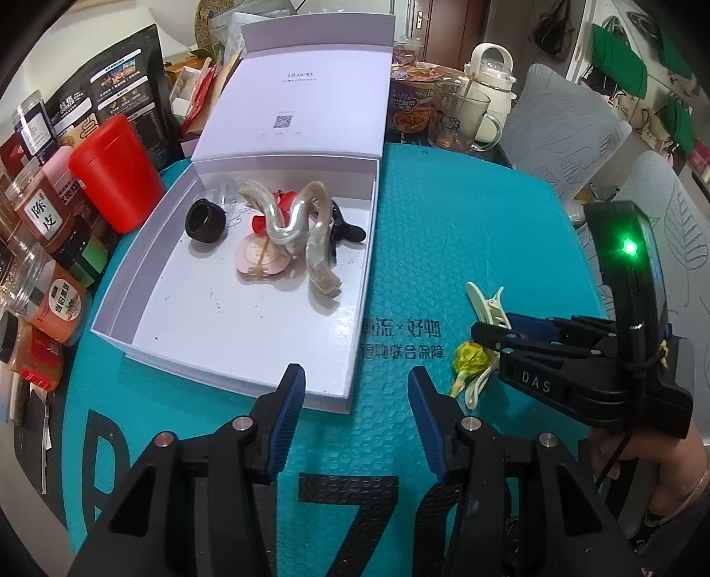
depth of the point at <517, 181>: 307 mm
depth of the point at <432, 169>: 307 mm
depth of the point at <418, 411>: 98 mm
depth of the point at <467, 396>: 180 mm
depth of the point at <536, 432>: 171 mm
